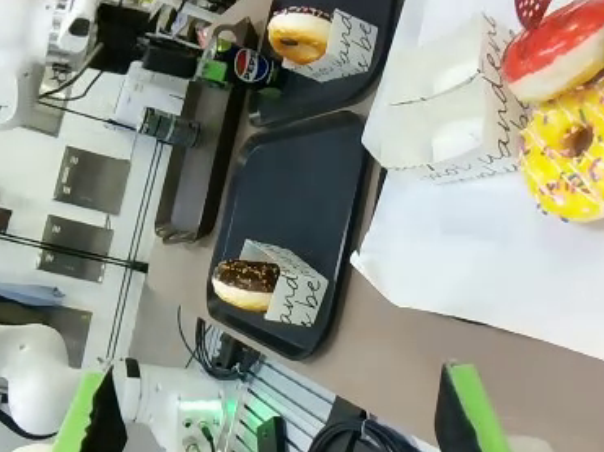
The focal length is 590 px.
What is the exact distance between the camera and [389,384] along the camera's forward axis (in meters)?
0.470

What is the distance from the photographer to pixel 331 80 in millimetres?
671

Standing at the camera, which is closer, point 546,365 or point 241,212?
point 546,365

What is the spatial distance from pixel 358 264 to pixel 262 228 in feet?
0.925

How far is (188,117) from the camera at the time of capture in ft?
3.812

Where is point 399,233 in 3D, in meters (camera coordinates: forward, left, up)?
(0.468, -0.078, -0.006)

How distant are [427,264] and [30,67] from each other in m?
0.494

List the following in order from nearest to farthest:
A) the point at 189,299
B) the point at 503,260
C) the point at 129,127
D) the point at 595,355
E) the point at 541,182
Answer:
the point at 595,355
the point at 541,182
the point at 503,260
the point at 189,299
the point at 129,127

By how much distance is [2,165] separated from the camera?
3935mm

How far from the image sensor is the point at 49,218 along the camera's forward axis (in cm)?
410.1

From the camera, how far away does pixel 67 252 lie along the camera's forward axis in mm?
4169

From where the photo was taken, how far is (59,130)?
409.0 cm

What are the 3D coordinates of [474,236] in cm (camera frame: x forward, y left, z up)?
(41.1, -12.4, -0.8)

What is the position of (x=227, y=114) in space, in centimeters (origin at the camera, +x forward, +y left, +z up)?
(91.9, 11.8, 17.7)

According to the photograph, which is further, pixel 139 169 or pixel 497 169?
pixel 139 169

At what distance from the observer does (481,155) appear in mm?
377

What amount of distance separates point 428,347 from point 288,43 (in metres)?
0.351

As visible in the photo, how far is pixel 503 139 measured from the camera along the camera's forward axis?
363mm

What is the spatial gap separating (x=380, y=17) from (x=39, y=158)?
4002 millimetres

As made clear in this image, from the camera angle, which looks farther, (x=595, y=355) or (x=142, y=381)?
(x=142, y=381)

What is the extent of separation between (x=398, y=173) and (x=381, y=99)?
0.063 meters

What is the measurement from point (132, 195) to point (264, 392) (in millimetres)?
3646

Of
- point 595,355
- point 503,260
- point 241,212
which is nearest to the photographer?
point 595,355
